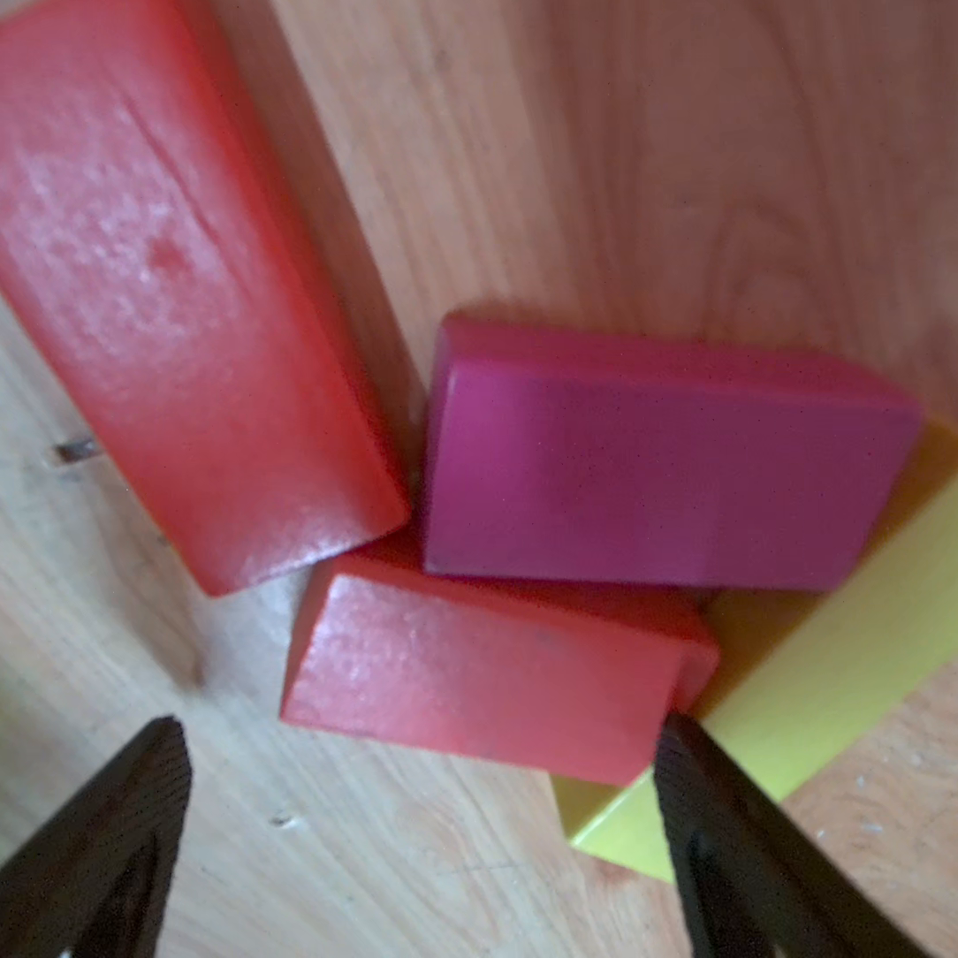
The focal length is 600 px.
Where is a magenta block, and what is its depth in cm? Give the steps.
Position in the image: (623, 459)
Edges: (428, 443), (889, 488)
Span in the image = sqrt((889 - 428)^2 + (488 - 443)^2) = 463 px
True span ≈ 6.2 cm
Depth = focal length * true span / span in the image = 600 * 6.2 / 463 = 8.0 cm
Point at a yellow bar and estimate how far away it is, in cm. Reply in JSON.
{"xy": [824, 657], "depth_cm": 9.2}
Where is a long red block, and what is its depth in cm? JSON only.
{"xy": [541, 676], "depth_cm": 8.7}
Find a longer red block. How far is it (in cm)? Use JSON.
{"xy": [81, 131], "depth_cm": 5.5}
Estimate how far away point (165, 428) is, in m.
0.068
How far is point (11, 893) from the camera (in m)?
0.062
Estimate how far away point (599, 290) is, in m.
0.079
